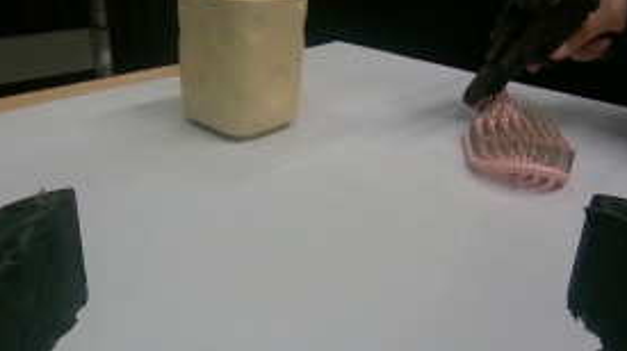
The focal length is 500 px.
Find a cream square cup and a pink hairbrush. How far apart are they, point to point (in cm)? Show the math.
Cream square cup: at (242, 17), depth ≈ 35.1 cm
Pink hairbrush: at (520, 151), depth ≈ 35.6 cm
Offset in the image plane ≈ 22.2 cm
Depth offset = 35.6 - 35.1 = 0.5 cm
Total distance = √(offset in the image plane² + depth offset²) = √(22.2² + 0.5²) = 22.2 cm
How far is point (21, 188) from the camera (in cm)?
31.5
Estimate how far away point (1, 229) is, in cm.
7.1
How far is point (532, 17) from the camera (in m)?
0.43
